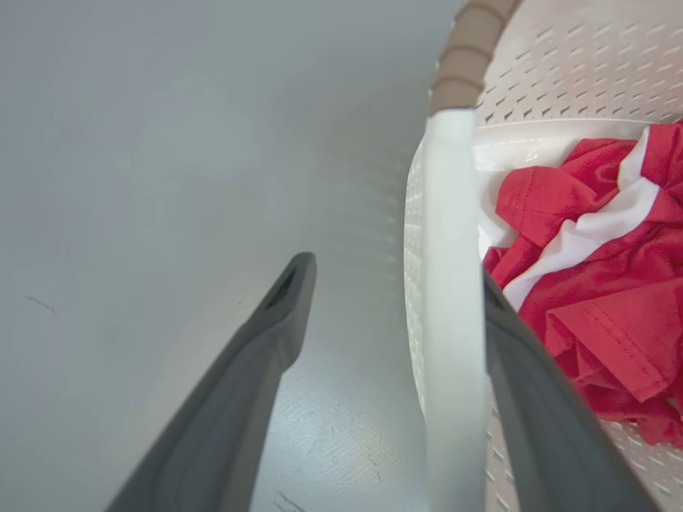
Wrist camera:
the spot at (617, 174) range from camera:
17.7 cm
sensor-to-spot at (67, 429) distance:
21.5 cm
the spot at (617, 174) to the spot at (562, 220) dist:
4.0 cm
measured depth of the spot at (521, 116):
17.9 cm
the spot at (521, 116) ↔ the spot at (415, 72) distance:
6.8 cm
viewer distance to the spot at (415, 72):
20.2 cm
the spot at (386, 134) depth value:
20.6 cm
estimated depth of the spot at (562, 220):
18.2 cm
